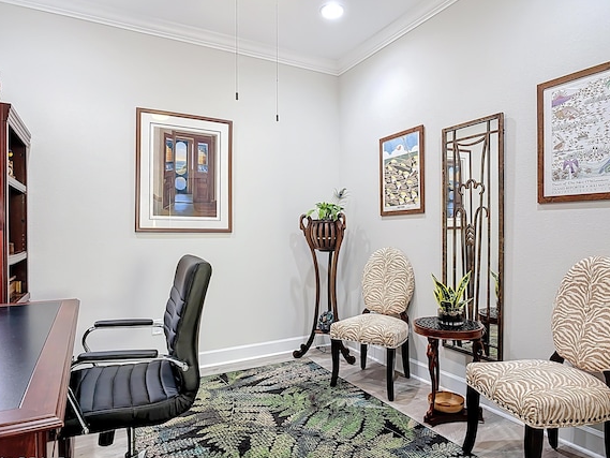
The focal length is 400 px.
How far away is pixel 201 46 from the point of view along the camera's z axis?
3.64m

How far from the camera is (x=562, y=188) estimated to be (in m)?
2.26

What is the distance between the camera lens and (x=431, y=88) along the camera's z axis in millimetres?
3163

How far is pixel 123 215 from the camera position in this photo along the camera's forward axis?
3.34m

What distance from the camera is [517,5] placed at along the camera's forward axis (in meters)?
2.50

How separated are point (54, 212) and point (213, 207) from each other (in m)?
1.23

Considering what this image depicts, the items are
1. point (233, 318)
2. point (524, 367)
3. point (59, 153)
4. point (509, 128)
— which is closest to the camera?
point (524, 367)

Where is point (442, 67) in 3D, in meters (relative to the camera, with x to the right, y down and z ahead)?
(1.05, -1.24, 3.06)

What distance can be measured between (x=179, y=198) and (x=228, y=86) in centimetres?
116

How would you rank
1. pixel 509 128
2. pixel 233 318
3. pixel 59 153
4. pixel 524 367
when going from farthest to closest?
pixel 233 318
pixel 59 153
pixel 509 128
pixel 524 367

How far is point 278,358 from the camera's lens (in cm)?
385

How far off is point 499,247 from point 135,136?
293 centimetres

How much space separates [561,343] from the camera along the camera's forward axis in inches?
81.4

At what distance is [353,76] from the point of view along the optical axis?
411cm

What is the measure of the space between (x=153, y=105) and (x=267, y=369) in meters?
2.48

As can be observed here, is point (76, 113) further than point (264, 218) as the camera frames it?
No

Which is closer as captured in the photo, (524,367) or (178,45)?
(524,367)

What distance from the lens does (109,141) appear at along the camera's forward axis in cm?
330

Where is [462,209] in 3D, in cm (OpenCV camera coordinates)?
(114, -14, 288)

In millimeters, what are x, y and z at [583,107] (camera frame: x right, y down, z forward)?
(1512, -657, 2150)

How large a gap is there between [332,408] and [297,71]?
3155 mm

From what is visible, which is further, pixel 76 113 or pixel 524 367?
pixel 76 113

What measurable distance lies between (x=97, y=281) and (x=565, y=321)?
3235 mm
